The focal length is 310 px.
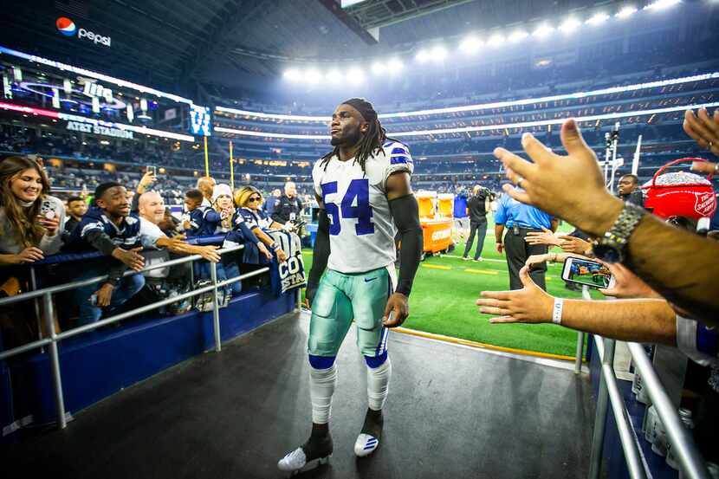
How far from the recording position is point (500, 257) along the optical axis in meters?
9.34

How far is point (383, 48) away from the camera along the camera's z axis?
1388 inches

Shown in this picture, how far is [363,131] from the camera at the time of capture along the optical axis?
2.21m

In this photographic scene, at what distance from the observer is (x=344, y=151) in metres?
2.26

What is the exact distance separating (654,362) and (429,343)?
2278mm

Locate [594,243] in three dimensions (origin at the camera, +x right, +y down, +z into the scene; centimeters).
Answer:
(56, 1, 75)

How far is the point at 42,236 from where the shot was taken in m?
2.69

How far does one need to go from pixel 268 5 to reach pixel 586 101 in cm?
4079

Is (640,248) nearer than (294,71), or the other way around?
(640,248)

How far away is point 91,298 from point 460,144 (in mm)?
54061

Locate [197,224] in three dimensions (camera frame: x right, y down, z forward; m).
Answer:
(-2.45, -0.22, 4.72)

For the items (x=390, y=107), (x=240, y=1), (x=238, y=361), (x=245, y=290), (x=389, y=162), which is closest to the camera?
(x=389, y=162)

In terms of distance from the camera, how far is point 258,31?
30078 millimetres

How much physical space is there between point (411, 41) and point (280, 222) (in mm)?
32455

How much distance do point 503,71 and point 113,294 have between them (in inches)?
2388

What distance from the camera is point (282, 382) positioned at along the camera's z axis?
3.09m

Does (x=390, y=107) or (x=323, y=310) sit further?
(x=390, y=107)

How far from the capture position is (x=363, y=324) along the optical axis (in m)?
2.09

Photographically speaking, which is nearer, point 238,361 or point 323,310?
point 323,310

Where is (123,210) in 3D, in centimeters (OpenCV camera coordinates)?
(-218, -26, 287)

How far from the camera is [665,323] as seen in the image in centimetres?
106

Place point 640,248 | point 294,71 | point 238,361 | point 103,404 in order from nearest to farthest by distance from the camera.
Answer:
1. point 640,248
2. point 103,404
3. point 238,361
4. point 294,71

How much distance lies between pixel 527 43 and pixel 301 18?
35194 mm
